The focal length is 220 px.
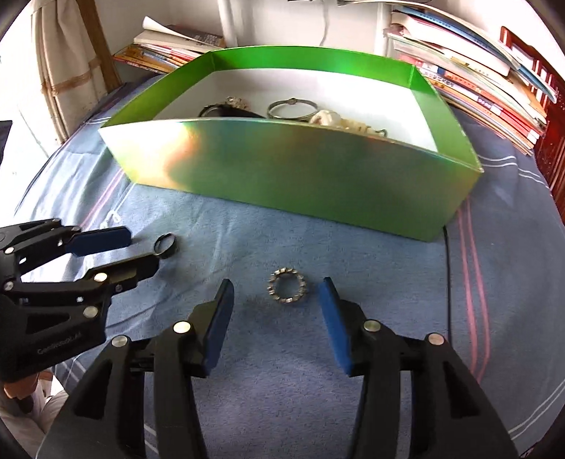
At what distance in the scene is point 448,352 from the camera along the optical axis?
0.051m

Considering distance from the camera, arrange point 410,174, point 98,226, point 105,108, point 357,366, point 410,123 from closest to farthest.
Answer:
point 357,366, point 410,174, point 98,226, point 410,123, point 105,108

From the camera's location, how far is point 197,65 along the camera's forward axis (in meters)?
0.221

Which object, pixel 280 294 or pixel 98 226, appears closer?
pixel 280 294

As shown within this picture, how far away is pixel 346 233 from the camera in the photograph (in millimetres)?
150

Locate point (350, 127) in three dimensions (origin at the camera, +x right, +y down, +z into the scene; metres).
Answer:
(0.063, -0.093, 0.183)

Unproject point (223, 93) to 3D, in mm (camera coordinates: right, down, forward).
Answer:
(-86, -199, 278)

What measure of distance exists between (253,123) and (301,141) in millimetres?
26

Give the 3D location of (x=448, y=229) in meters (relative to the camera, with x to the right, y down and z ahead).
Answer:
(0.133, 0.000, 0.143)

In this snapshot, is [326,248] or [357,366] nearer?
[357,366]

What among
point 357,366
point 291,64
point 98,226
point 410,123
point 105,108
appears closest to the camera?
point 357,366

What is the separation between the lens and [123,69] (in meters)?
0.371

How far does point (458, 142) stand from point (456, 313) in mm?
113

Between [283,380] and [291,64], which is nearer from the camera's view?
[283,380]

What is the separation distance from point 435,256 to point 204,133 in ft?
0.566

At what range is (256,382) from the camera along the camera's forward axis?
10.3 cm

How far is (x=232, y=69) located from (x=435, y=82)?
1.058 ft

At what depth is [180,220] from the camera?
165mm

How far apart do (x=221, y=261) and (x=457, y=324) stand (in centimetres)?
16.8

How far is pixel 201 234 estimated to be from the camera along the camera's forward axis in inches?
6.19

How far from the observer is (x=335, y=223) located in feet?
0.506

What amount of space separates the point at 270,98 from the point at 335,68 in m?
0.094

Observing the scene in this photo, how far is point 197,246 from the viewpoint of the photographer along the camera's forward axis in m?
0.152
